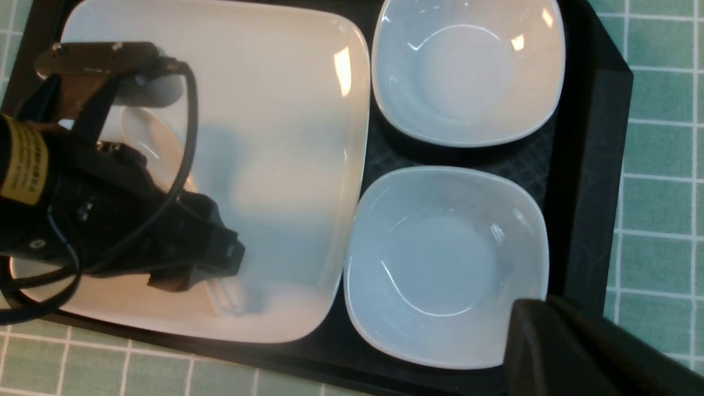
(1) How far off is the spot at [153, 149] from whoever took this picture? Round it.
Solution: Its depth is about 37 cm.
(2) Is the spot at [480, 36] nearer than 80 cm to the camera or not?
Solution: yes
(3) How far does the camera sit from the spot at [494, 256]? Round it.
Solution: It's 34 cm away.
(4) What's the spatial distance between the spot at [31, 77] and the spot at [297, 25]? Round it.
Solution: Somewhere around 20 cm.
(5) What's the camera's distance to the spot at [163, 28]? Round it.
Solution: The depth is 38 cm.
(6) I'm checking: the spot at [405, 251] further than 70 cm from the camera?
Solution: no
